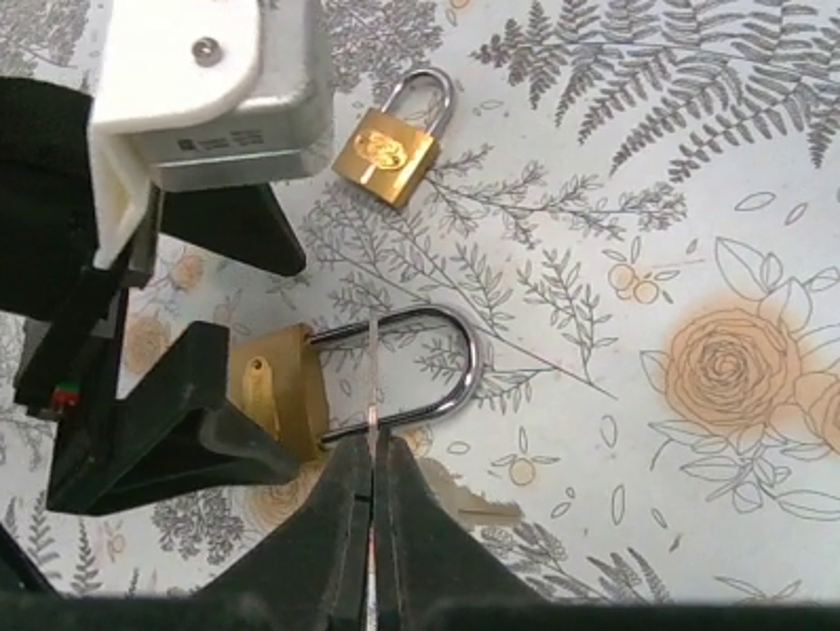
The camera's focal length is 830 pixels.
Panning which way, right or left, would bring the lock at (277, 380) through the centre of the view before it exits?
left
If you crop this photo from the top edge downward, is the brass padlock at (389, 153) the last of the two to be cut away, compared with the lock?
no
Poking the lock so it moves toward the image's vertical centre line: right or left side?
left
